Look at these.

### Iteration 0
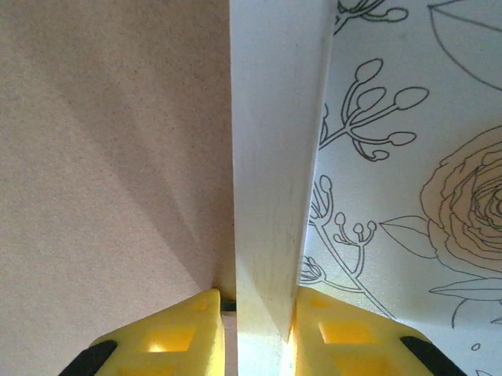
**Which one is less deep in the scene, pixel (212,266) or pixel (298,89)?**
Pixel (298,89)

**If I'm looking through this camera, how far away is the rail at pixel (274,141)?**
6.9 centimeters


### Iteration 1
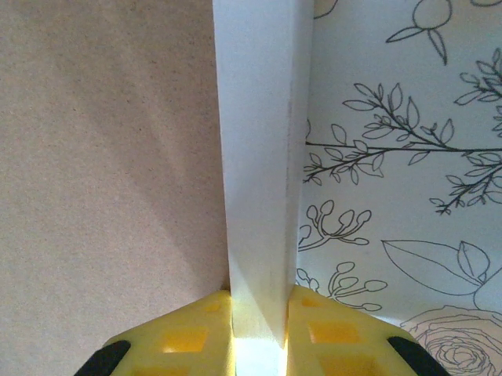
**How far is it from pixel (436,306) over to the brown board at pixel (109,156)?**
10.5 centimeters


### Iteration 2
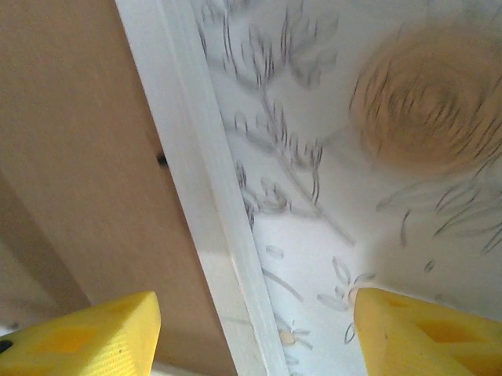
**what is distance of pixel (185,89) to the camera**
8.9 centimeters

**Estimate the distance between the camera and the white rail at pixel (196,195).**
10.1 centimeters

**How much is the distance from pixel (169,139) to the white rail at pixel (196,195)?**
2.0 centimeters

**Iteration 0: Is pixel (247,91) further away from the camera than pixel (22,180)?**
No

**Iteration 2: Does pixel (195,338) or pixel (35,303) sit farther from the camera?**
Pixel (35,303)

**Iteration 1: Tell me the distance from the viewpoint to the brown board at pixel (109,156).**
9.6 centimeters

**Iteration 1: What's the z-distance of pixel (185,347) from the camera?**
7.0 centimeters

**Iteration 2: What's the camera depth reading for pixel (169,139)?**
9.7 centimeters

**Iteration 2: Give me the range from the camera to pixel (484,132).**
7.4 centimeters

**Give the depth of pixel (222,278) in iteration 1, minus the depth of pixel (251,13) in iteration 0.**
4.7 centimeters

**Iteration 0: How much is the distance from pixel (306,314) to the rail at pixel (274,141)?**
4.2 centimeters

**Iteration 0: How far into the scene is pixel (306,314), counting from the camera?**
7.2 centimeters

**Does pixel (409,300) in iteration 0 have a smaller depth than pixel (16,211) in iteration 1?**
Yes

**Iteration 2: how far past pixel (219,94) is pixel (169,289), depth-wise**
4.5 centimeters

